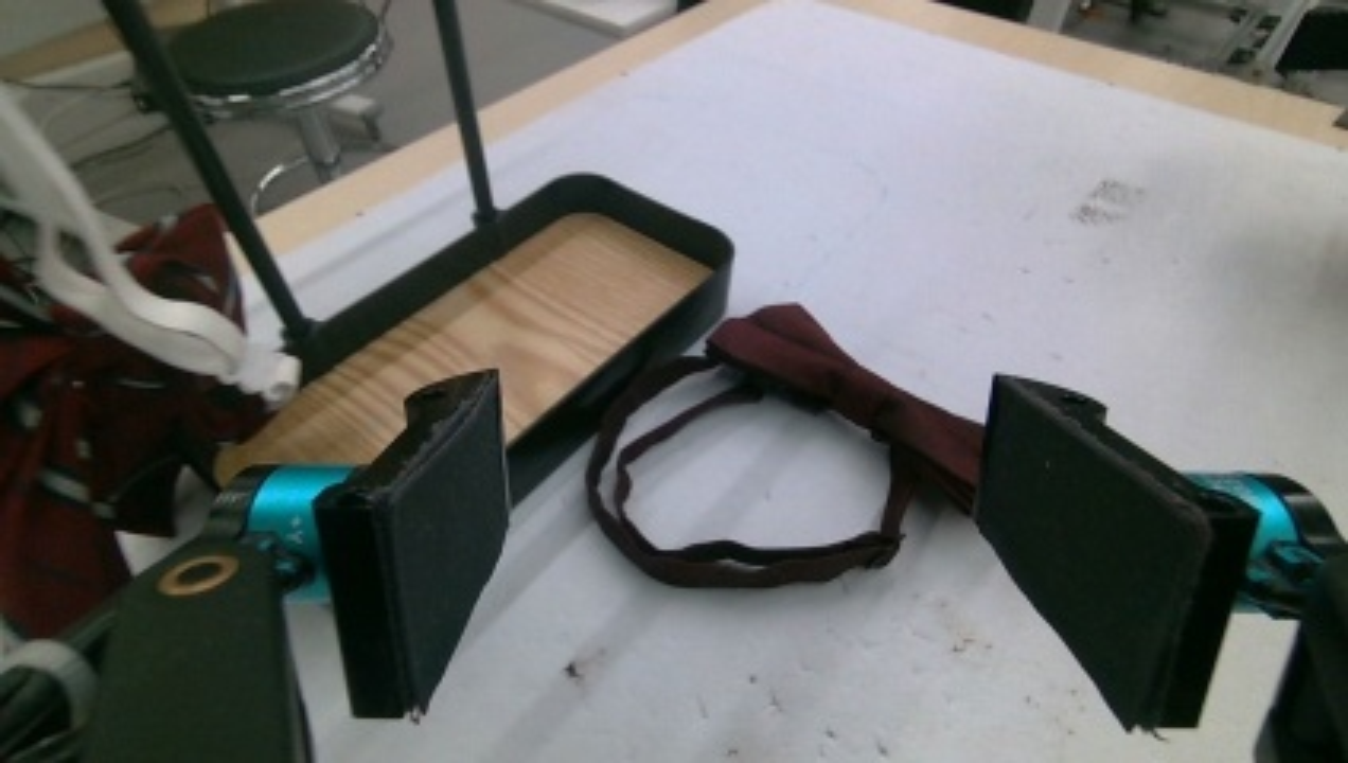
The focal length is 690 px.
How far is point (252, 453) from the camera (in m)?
0.234
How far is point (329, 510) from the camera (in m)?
0.065
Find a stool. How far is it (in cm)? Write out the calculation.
Position in the image: (275, 55)
Edges: (226, 119), (386, 39)
Size in the image = sqrt((386 - 226)^2 + (119 - 39)^2) = 179 px
Actual size: about 25.4 cm
Distance = focal length * actual size / size in the image = 690 * 25.4 / 179 = 97.9 cm
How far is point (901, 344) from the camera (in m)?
0.288
